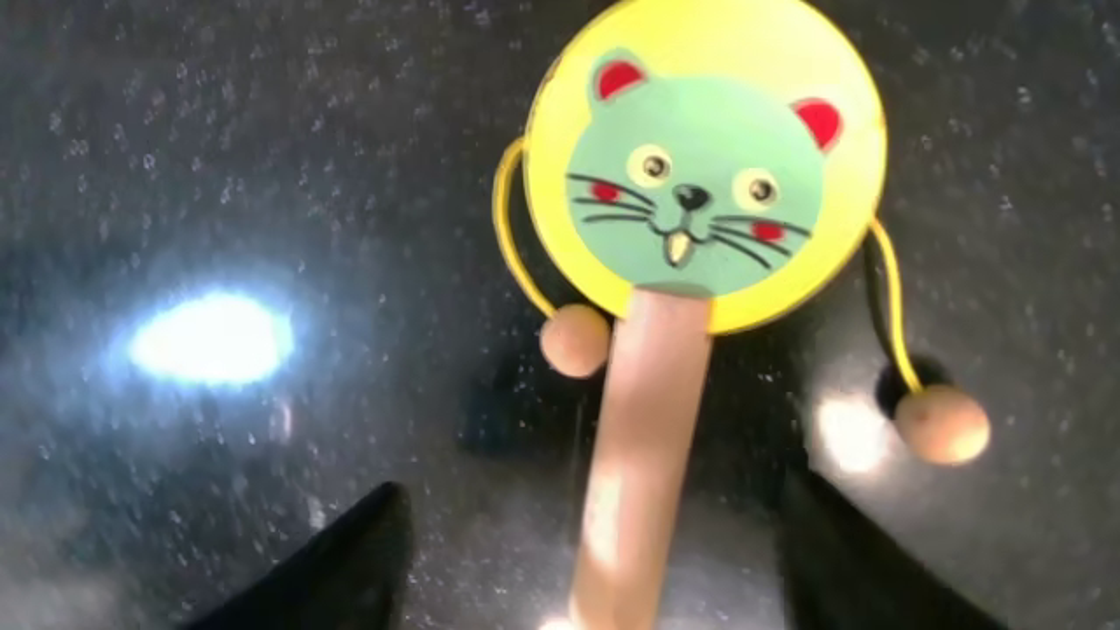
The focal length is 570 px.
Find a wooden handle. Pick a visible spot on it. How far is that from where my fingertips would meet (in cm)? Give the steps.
Where the fingertips would meet: at (563, 490), depth ≈ 9.8 cm
Wooden handle: at (662, 342), depth ≈ 9.2 cm
Forward = object depth − fingertip depth = 9.2 − 9.8 = -0.6 cm
Right of the fingertips ≈ 1.6 cm
Down from the fingertips ≈ -2.6 cm
Total distance = √(forward² + right² + down²) = √((-0.6)² + 1.6² + (-2.6)²) = 3.1 cm
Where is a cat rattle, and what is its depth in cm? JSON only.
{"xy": [702, 147], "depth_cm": 8.5}
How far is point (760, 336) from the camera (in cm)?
9.9
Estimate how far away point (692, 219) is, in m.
0.088
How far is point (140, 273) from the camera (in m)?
0.121
